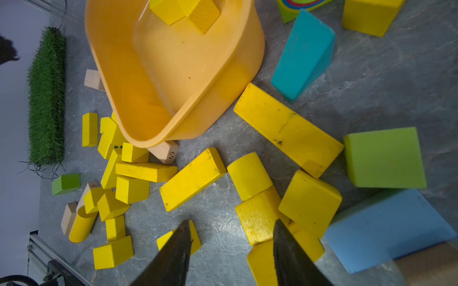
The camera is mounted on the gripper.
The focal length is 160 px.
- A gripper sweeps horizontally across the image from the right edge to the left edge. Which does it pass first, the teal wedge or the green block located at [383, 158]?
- the green block
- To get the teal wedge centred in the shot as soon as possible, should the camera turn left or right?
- right
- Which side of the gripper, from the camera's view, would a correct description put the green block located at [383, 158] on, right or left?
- right
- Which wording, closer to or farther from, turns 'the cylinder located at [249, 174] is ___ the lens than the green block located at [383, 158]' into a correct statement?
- farther from
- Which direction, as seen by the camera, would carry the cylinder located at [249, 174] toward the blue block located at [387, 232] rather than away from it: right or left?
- right
